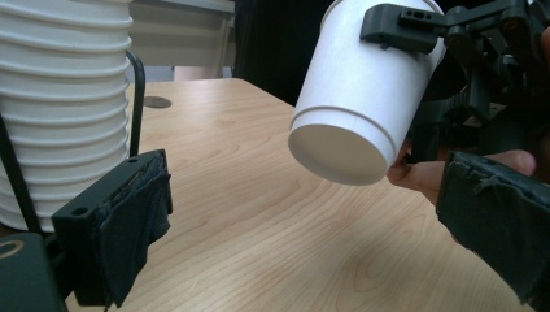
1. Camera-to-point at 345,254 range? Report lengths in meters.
0.259 m
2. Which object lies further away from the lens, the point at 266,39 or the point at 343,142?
the point at 266,39
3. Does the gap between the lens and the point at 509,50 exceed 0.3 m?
no
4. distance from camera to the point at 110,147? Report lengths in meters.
0.196 m
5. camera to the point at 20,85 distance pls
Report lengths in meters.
0.144 m
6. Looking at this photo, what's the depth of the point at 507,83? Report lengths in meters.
0.151 m
